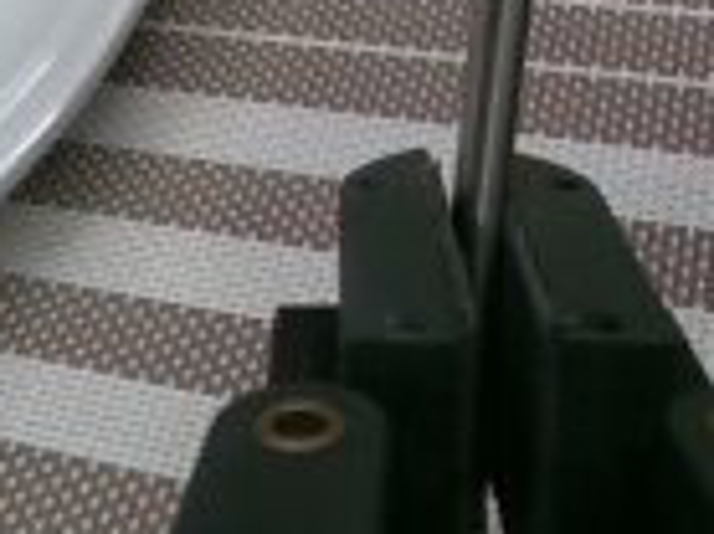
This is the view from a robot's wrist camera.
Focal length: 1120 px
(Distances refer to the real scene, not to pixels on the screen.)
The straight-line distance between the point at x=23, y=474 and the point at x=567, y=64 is 4 inches.
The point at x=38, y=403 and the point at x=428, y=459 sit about 3 inches from each other.
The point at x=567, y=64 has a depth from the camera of 6 inches.
